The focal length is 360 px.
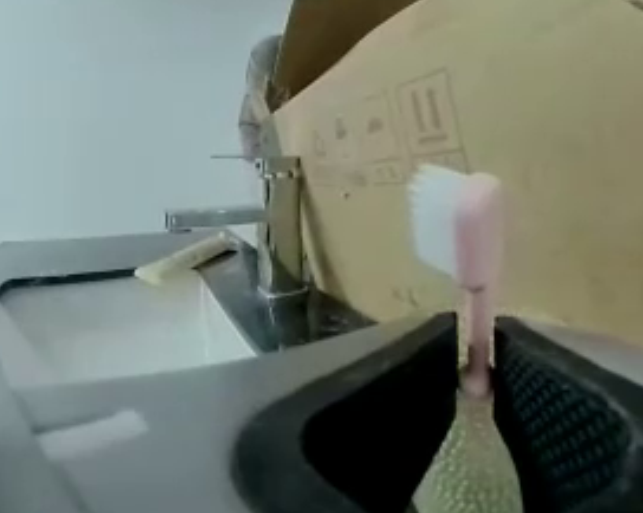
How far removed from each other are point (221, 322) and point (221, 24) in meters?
2.37

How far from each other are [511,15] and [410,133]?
0.11 m

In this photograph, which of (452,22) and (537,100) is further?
(452,22)

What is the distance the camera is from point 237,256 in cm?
66.8

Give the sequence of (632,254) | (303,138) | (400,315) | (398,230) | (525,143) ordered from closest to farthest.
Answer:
(632,254) → (525,143) → (398,230) → (400,315) → (303,138)

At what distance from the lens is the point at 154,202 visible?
228.2 centimetres

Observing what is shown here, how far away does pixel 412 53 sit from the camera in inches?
7.67

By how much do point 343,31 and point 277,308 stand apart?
1.161 feet

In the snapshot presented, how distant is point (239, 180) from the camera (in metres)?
2.44

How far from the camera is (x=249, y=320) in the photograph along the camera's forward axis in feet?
1.41

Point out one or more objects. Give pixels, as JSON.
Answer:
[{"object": "toothbrush", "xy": [471, 263]}]

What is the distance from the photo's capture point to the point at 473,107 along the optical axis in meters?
0.17

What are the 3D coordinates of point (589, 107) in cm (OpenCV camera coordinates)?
(10.9, -5.9, 11.0)

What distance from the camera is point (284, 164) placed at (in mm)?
435

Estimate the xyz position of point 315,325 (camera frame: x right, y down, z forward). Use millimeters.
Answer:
(-7, 70, 395)

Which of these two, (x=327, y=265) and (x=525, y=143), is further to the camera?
(x=327, y=265)

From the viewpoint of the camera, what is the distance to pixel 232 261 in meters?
0.64

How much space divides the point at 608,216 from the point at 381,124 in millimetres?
173
